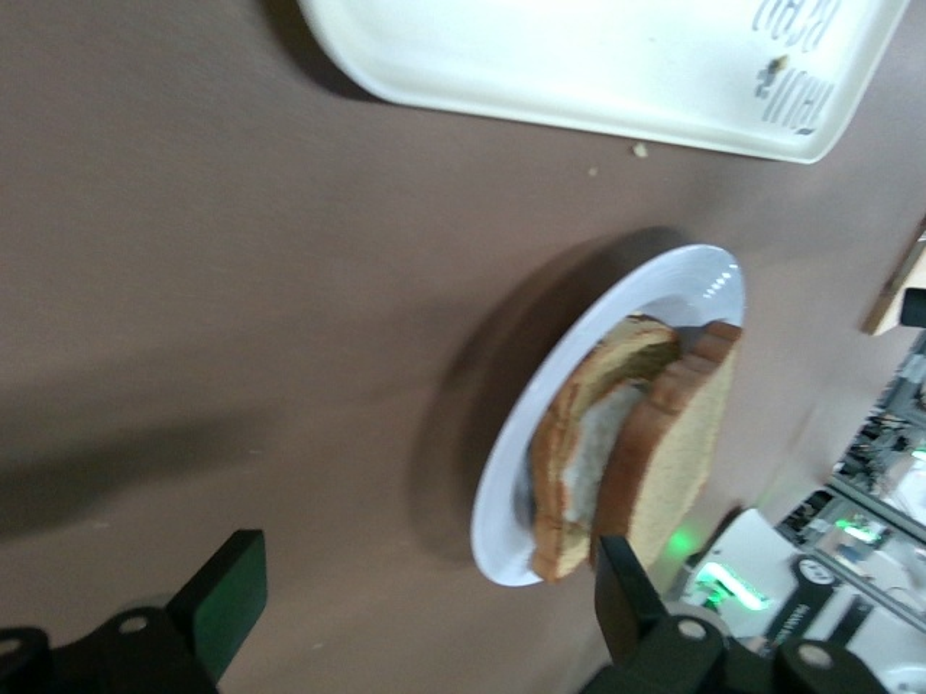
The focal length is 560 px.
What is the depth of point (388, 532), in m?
0.275
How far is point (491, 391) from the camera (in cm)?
27.4
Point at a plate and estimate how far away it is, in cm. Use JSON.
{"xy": [689, 285], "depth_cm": 28.7}
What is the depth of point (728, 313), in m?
0.331
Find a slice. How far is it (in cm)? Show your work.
Position in the image: (580, 425)
Opposite edges: (532, 557), (642, 317)
Apparent size = √((642 - 532)² + (557 - 317)²) = 264 px
Real size ≈ 14.7 cm
Depth = focal length × real size / apparent size = 560 × 14.7 / 264 = 31.2 cm
